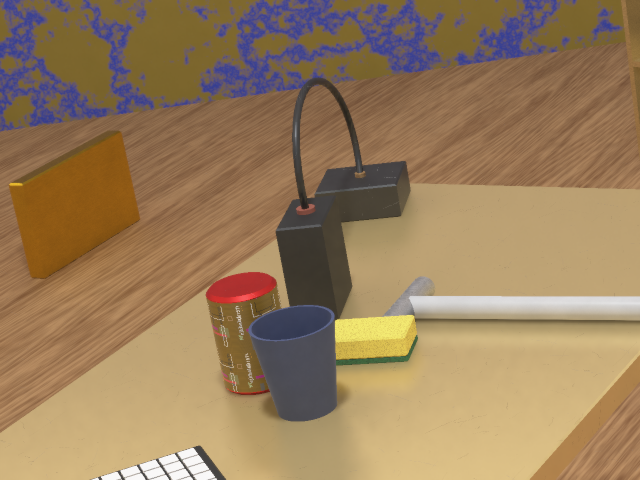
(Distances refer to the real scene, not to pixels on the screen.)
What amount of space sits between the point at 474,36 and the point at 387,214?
3.02m

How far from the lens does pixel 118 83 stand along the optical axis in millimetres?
5379

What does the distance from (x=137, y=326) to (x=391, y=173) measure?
1533mm

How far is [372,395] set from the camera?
180.2 centimetres

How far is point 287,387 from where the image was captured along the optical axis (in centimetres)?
175.6

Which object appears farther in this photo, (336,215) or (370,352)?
(336,215)

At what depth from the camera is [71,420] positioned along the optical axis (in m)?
1.87

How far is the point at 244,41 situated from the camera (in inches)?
208.64

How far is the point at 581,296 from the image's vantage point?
1882 mm

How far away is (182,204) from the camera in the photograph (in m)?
4.48

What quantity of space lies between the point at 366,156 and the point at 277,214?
1.347 feet

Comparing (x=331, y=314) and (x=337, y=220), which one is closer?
(x=331, y=314)

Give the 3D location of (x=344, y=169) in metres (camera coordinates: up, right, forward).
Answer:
(0.093, 0.032, 2.368)

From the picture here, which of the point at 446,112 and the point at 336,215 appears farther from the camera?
the point at 446,112

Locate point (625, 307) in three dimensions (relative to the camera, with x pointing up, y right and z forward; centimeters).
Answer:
(-6.9, 31.4, 185.1)

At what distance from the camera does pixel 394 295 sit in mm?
2043

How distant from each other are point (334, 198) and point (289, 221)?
0.08 metres

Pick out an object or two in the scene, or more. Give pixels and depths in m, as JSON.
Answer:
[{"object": "cup", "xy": [298, 360], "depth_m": 1.740}, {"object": "hammer", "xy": [510, 306], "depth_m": 1.905}]
